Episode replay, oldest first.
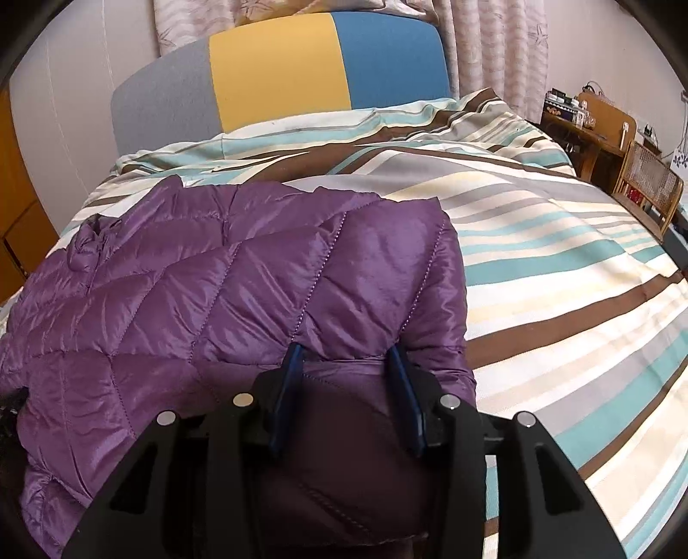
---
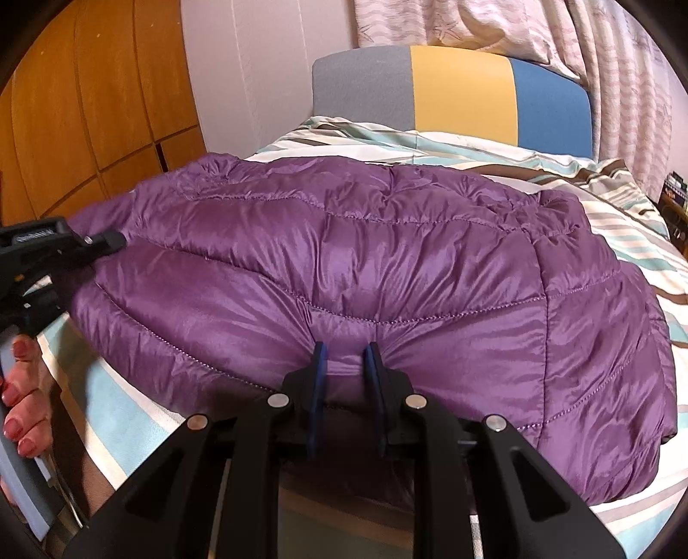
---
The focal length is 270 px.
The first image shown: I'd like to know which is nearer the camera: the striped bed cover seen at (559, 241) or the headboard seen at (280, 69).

the striped bed cover

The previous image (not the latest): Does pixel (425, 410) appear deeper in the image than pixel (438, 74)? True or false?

false

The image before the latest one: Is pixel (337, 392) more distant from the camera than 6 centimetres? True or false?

true

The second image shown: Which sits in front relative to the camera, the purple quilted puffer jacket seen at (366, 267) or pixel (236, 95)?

the purple quilted puffer jacket seen at (366, 267)

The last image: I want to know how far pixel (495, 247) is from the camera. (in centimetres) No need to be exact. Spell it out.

fourteen centimetres

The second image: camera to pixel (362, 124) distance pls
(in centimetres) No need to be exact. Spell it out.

eighty centimetres

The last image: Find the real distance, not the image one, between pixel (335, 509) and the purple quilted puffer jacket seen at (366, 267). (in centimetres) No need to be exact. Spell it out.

twelve centimetres

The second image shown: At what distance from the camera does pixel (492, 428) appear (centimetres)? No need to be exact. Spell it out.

six centimetres

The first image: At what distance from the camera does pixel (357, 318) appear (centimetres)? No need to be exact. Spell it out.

eleven centimetres

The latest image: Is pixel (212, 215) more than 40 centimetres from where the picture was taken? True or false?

false

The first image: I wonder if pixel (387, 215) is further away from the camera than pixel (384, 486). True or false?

true

